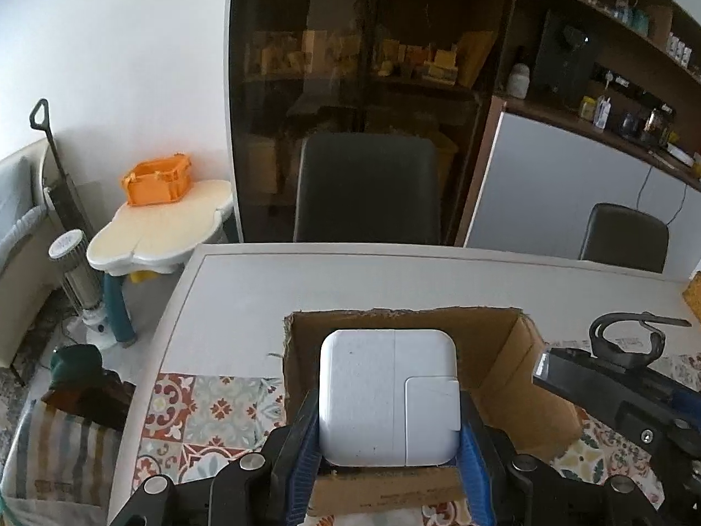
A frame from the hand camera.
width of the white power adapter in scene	45 mm.
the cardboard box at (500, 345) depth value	359 mm.
